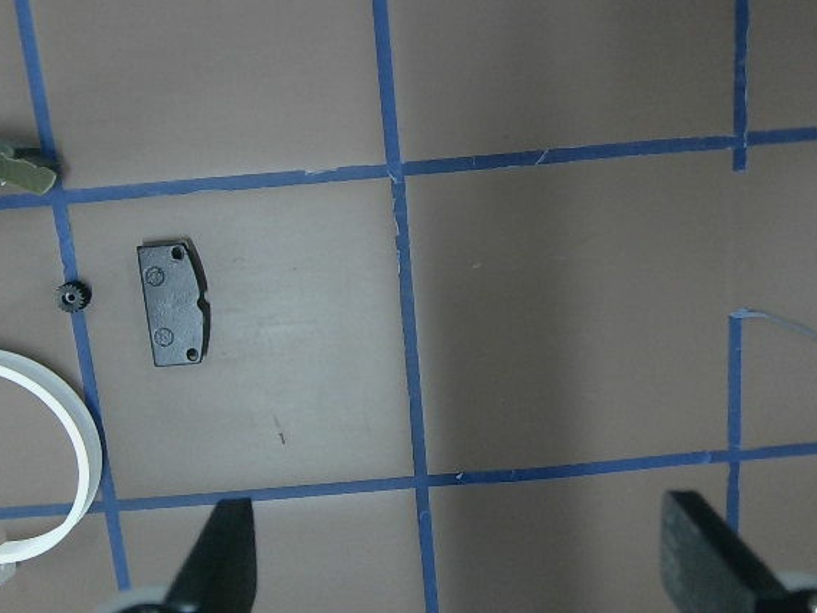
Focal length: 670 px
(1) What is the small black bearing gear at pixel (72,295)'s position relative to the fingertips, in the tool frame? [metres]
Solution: left 0.251 meters, up 0.003 meters, forward 0.320 meters
